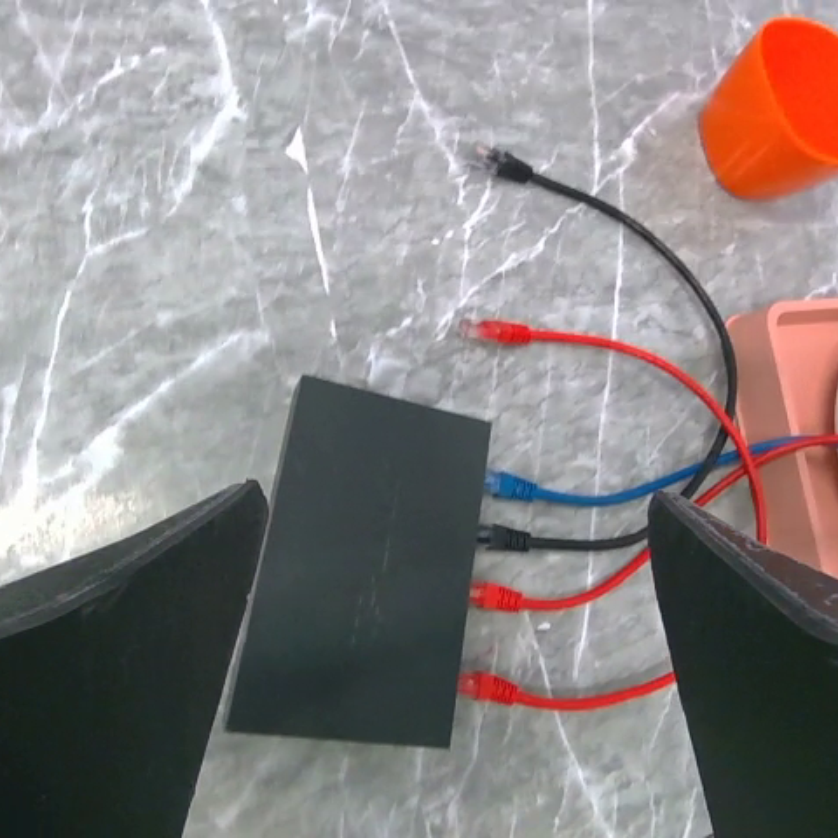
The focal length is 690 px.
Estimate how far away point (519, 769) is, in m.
0.347
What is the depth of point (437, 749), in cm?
33.3
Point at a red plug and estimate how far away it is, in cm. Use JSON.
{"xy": [493, 597], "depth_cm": 34.5}
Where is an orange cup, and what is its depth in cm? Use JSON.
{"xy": [760, 121], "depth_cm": 45.3}
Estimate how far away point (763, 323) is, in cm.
44.2
